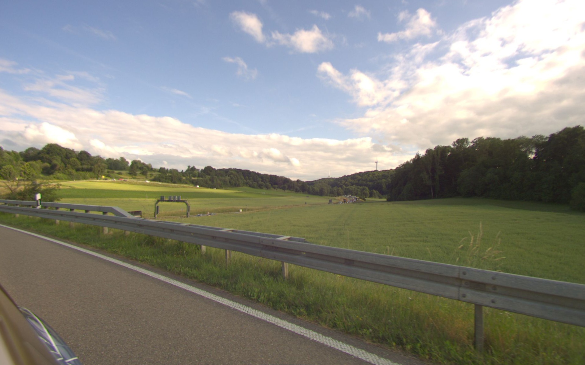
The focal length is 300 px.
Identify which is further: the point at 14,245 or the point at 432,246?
the point at 432,246

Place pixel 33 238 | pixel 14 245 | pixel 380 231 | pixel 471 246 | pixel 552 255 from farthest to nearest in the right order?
pixel 380 231 > pixel 471 246 > pixel 552 255 > pixel 33 238 > pixel 14 245

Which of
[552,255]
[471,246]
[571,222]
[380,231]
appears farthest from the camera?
[571,222]

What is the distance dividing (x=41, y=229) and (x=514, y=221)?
3002 inches

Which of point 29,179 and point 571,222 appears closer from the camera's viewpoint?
point 29,179

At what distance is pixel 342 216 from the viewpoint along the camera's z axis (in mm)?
76293

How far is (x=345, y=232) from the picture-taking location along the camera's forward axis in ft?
154

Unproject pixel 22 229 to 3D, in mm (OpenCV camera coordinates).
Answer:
(-9733, 1718, 11127)

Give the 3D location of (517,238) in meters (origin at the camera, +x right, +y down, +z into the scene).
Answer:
(31.63, 7.59, 41.97)

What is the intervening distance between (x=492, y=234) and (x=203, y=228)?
155 feet

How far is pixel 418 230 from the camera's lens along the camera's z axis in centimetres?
4974

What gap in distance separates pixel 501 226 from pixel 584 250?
77.4 feet

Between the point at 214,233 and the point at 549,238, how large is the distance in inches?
1875

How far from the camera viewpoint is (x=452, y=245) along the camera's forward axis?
3718 centimetres

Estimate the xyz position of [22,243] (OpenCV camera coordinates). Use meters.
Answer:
(-7.24, 1.65, 8.29)

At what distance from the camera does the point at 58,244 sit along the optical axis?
8.06 m

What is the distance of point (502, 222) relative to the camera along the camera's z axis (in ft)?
207

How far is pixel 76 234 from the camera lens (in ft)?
29.3

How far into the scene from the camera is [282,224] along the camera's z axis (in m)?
59.7

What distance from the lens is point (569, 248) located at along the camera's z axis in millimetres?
34989

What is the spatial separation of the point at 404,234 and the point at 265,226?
77.9 feet

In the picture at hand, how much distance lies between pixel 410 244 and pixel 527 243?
15.3 metres

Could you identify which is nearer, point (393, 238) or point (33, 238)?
point (33, 238)
